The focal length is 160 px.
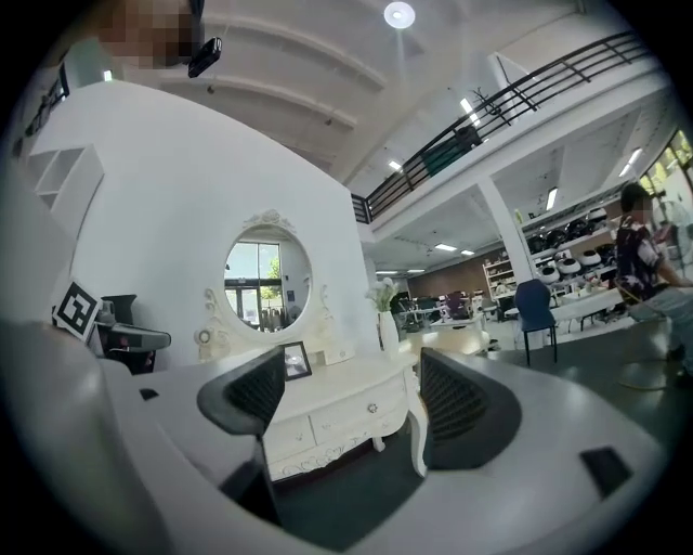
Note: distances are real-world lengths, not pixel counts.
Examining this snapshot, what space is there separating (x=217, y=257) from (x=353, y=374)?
2.623 ft

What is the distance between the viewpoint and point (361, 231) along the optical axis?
141.57 inches

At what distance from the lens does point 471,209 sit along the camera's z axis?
9.263ft

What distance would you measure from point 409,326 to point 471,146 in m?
4.859

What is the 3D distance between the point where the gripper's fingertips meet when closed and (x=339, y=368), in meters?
0.662

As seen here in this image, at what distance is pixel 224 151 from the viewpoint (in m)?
0.781

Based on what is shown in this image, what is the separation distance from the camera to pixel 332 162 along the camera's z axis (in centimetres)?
482.6

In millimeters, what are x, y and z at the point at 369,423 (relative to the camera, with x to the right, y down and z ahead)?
(64, 508, 431)

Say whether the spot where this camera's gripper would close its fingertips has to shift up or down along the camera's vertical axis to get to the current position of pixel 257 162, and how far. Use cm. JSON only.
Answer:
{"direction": "up", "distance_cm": 81.3}

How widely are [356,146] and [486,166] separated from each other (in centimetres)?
353.7

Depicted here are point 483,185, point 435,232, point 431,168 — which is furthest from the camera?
point 435,232

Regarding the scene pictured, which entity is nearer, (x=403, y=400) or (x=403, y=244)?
(x=403, y=400)

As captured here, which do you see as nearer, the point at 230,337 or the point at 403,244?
the point at 230,337

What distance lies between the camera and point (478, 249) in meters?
4.920

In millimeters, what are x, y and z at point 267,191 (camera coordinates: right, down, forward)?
(-521, -509, 905)

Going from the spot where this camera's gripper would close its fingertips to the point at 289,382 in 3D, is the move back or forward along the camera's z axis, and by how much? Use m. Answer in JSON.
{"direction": "forward", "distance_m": 0.430}

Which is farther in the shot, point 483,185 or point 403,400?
point 483,185

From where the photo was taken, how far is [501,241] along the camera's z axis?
4.182m

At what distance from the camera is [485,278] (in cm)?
456.3

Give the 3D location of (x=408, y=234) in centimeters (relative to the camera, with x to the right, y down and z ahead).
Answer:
(139.9, -90.0, 375.8)

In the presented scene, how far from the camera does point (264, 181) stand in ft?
2.989

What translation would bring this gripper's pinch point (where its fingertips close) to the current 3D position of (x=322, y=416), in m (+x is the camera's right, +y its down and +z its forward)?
(-0.075, 0.362, 0.268)

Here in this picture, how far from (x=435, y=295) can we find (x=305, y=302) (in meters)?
5.720

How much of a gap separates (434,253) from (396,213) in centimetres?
259.6

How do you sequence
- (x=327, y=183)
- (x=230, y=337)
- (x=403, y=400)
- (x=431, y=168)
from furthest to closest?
1. (x=431, y=168)
2. (x=327, y=183)
3. (x=230, y=337)
4. (x=403, y=400)

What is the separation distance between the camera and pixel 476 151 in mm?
1718

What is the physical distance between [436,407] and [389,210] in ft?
11.803
